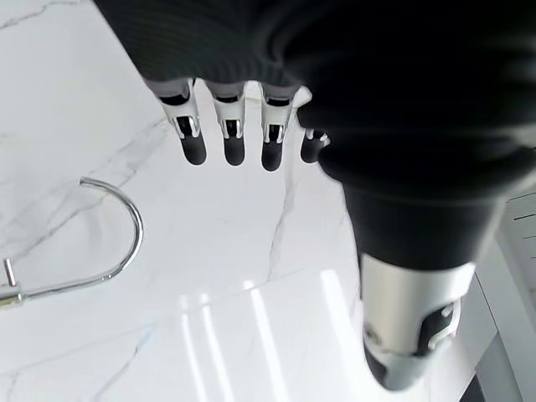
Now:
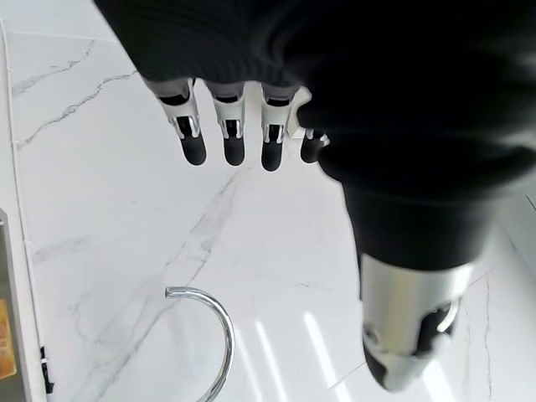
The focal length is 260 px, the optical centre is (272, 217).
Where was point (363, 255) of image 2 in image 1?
on the gripper
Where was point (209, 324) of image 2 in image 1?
[126, 229]
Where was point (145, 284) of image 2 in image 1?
[67, 183]
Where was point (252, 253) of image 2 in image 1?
[178, 180]
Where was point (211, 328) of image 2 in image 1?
[127, 233]
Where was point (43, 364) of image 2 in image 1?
out of view
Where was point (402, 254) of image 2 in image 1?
on the gripper
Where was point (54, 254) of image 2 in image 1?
out of view
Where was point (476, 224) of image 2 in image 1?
on the gripper
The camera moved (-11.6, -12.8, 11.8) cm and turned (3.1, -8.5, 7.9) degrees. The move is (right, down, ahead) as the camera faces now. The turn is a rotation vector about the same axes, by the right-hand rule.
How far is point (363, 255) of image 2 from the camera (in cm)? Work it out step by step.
In image 1: it moves with the camera, so can't triangulate
Estimated depth ~ 7.6 cm
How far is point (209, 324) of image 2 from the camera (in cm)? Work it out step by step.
In image 1: (126, 229)
Lens distortion: small
Corrected for the turn = (126, 229) rotated by (-3.1, 8.5, -7.9) degrees = (176, 258)
Shift in y = 258 - 324 = -66 px
Pixels from centre = 258 - 217 = 41 px
Depth = (focal length * move down - pixels from centre * move ahead) / shift = (260 * (-12.8) - 41 * 11.8) / (-66) = (-3328 - 483.8) / (-66) = -3811.8 / (-66) = 57.8 cm
